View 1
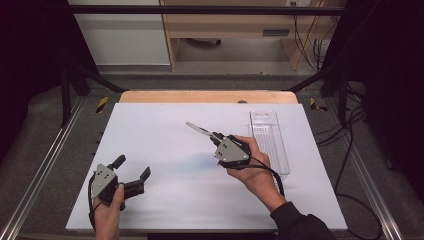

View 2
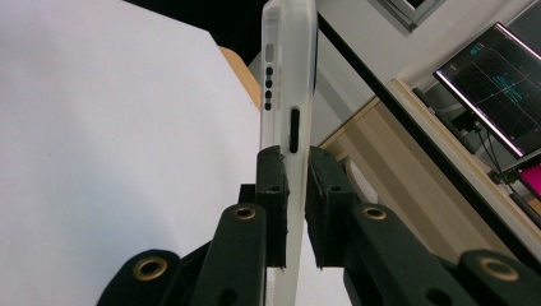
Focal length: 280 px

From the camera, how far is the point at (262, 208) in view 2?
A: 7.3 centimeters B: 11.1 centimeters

A

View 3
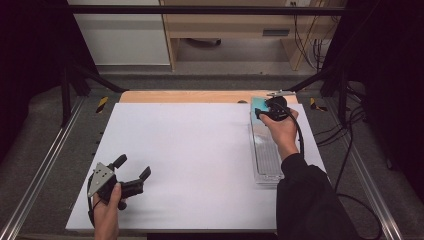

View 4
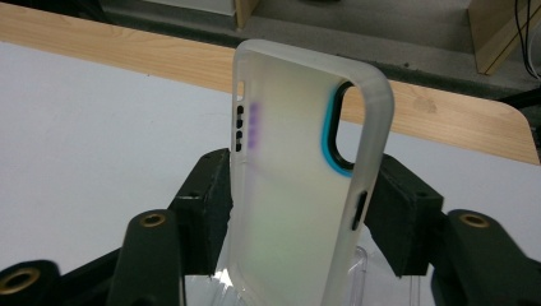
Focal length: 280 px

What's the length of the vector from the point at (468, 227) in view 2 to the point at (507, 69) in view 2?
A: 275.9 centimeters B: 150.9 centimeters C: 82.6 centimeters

C

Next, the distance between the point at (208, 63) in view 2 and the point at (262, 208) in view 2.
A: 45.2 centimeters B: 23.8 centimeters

A

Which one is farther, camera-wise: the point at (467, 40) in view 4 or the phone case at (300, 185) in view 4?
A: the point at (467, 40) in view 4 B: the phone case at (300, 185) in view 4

A

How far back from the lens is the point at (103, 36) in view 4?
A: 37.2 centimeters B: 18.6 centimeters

A

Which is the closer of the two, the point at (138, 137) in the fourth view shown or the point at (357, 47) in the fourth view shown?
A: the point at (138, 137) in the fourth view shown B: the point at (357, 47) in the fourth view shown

A

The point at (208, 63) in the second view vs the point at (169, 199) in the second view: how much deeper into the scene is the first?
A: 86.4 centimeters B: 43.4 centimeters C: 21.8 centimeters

C

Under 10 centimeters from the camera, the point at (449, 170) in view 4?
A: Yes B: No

B

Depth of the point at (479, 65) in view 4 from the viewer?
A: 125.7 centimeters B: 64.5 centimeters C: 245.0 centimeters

A

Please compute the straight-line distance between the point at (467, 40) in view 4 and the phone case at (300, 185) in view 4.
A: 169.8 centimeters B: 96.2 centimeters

A

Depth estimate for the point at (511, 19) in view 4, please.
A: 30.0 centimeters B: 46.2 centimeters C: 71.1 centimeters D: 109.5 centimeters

D

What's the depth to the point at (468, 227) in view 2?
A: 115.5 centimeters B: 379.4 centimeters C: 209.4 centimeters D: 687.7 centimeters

A

